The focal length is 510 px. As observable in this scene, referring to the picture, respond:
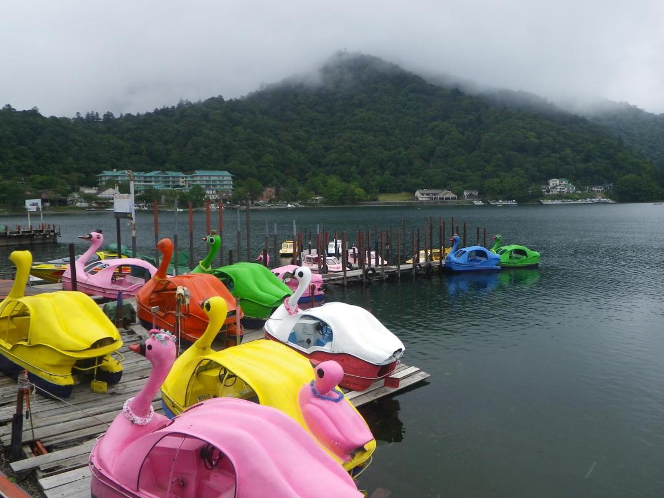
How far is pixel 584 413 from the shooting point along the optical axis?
41.8 feet

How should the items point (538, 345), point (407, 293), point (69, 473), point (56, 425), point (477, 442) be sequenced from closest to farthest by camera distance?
point (69, 473) → point (56, 425) → point (477, 442) → point (538, 345) → point (407, 293)

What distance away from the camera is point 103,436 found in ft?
23.2

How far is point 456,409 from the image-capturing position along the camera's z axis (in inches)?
502

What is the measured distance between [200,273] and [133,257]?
931 cm

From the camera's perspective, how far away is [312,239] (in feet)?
189

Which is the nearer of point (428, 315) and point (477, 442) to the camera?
point (477, 442)

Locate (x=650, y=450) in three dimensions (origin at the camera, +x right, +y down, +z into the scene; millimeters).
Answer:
(6959, 4388, 11023)

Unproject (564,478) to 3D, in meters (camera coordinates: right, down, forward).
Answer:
(4.55, 4.51, 9.91)

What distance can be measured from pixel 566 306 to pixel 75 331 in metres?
21.6

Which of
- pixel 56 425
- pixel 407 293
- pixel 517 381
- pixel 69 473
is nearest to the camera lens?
pixel 69 473

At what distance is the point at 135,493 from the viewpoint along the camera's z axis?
20.4 feet

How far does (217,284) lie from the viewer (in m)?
14.6

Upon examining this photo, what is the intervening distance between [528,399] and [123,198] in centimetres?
1677

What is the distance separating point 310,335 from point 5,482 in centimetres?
748

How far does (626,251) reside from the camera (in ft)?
146

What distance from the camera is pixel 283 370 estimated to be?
8.50 metres

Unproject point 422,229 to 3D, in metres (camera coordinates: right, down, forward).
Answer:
(12.25, -2.66, 68.44)

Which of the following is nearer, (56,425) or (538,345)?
(56,425)

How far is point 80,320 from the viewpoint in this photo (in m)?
10.7

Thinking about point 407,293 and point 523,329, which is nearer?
point 523,329

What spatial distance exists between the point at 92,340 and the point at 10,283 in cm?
1198

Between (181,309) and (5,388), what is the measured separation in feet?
14.4
